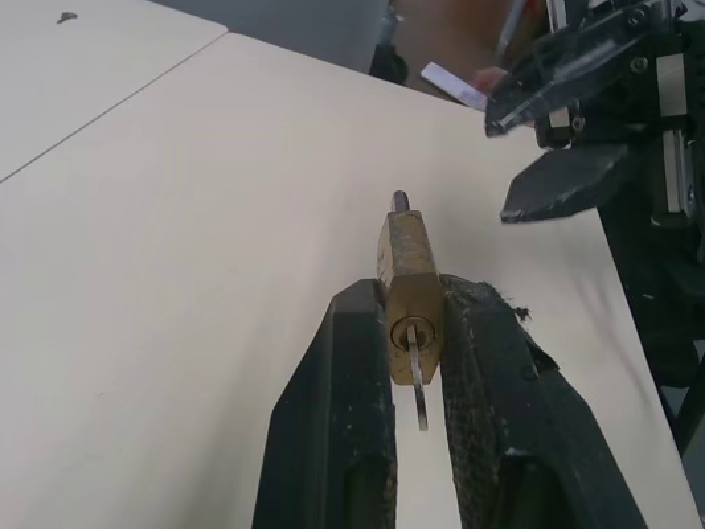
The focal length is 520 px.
Question: Of the brass padlock at 410,273 and pixel 639,445, which is a longer way from the camera?
Answer: Pixel 639,445.

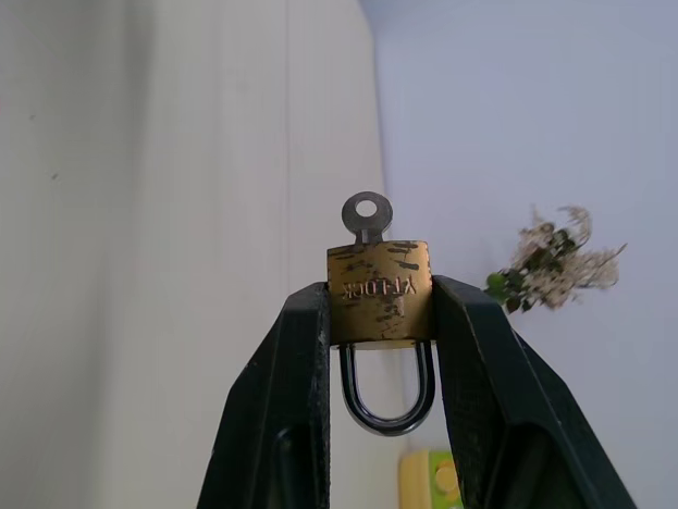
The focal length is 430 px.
Question: Of the brass padlock at 379,293 and pixel 127,50, which is a longer way from the camera?
Answer: Pixel 127,50.

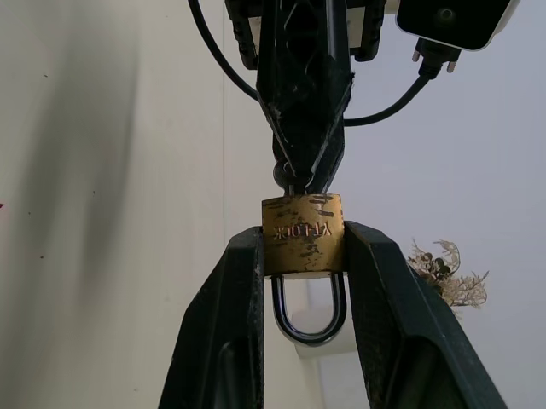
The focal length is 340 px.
Question: Of pixel 188,348 and the brass padlock at 303,234, which is a longer way from the camera?
Answer: The brass padlock at 303,234.

